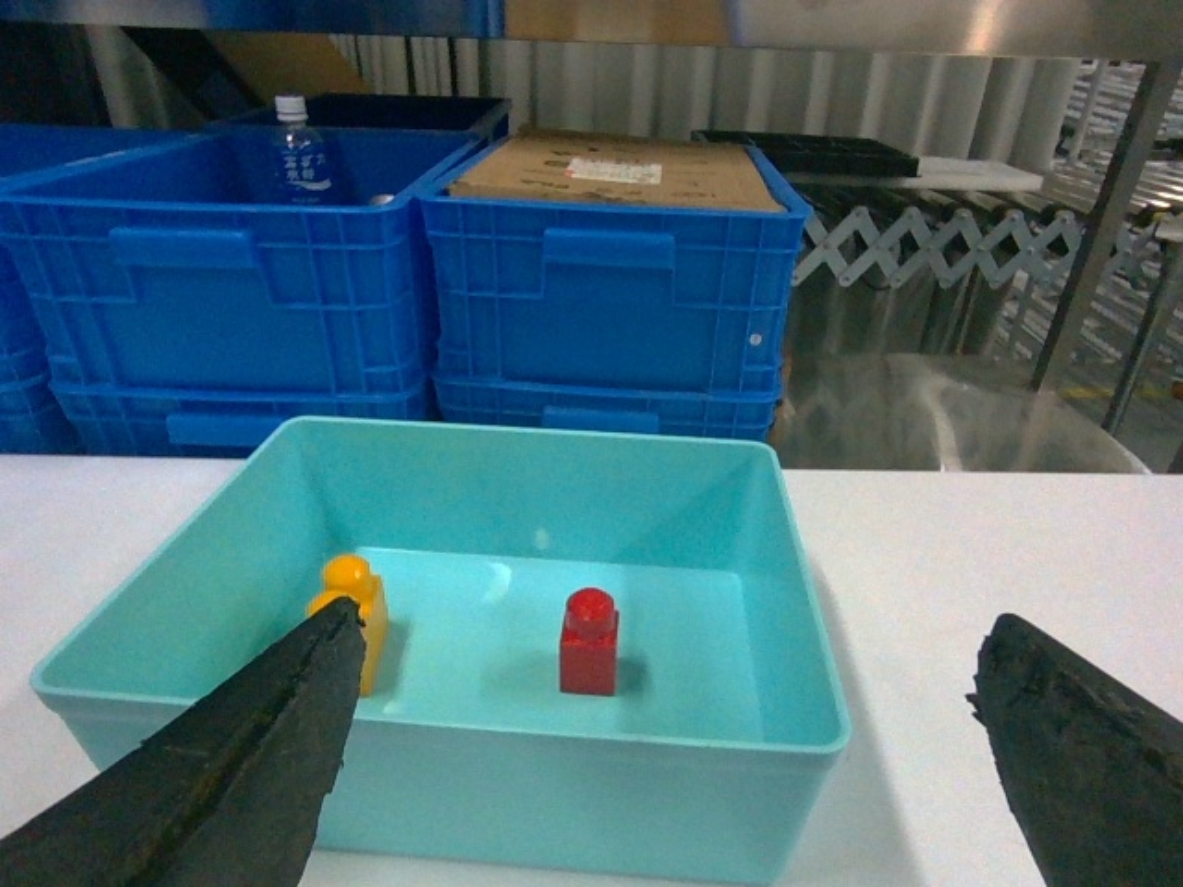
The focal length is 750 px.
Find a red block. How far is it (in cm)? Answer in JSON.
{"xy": [592, 642], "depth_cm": 38.9}
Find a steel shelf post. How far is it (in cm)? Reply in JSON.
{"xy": [1095, 241], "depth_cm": 100.7}
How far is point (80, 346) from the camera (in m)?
0.602
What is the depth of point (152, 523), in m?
0.541
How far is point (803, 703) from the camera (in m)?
0.325
